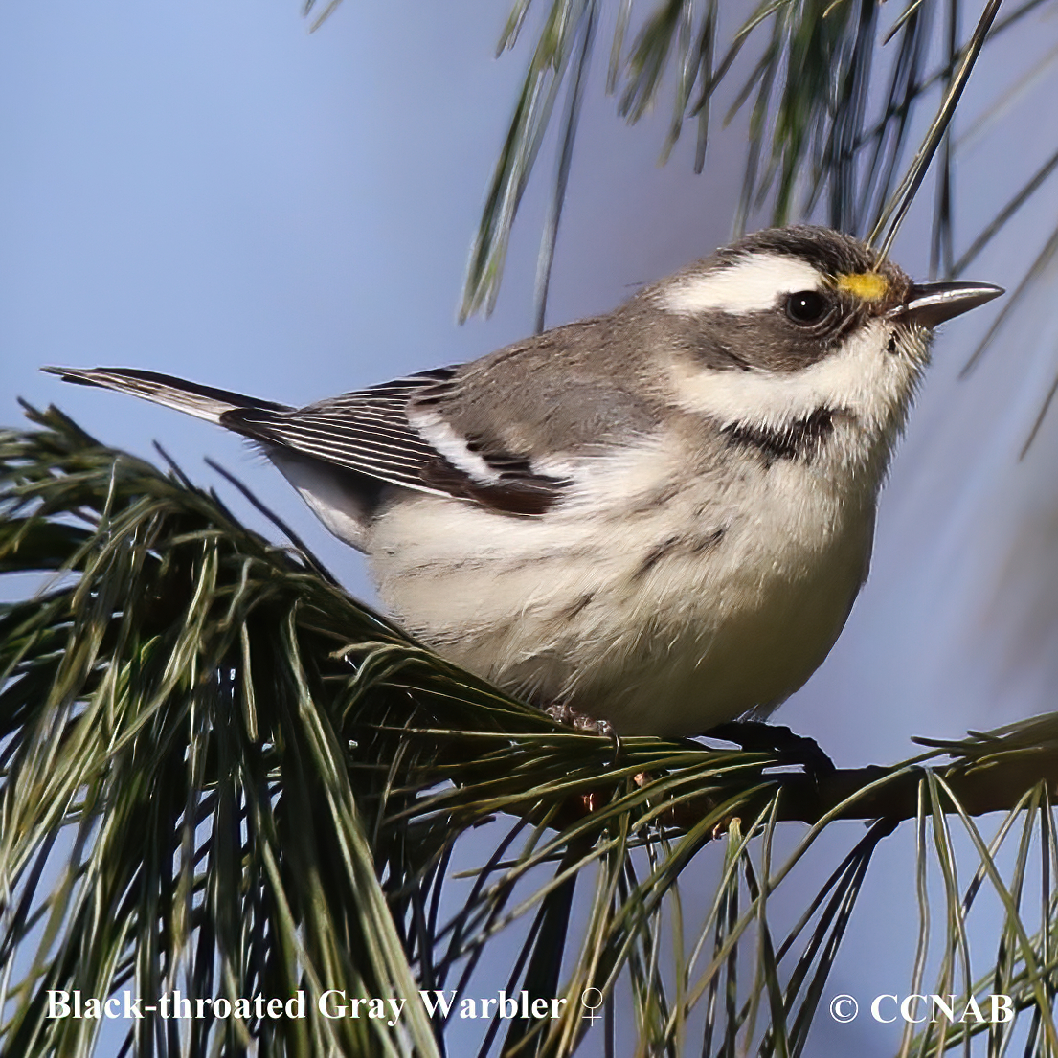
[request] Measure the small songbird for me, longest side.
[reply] It's about 4.4 in long.
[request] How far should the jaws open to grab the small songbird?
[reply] 2.0 in wide.
